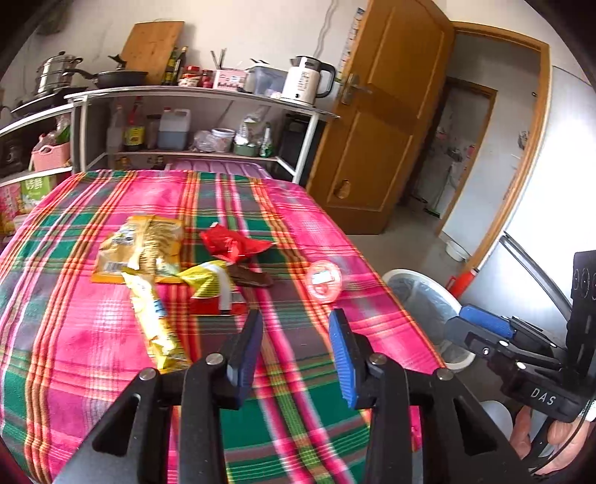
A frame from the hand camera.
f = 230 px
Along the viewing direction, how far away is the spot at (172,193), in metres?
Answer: 0.356 metres
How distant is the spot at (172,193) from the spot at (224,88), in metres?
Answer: 0.772 metres
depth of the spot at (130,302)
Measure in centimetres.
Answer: 17.1 centimetres
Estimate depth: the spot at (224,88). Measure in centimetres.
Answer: 78.7 centimetres
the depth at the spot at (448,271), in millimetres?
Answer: 1656 millimetres
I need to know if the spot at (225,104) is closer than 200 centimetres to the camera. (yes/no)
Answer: yes
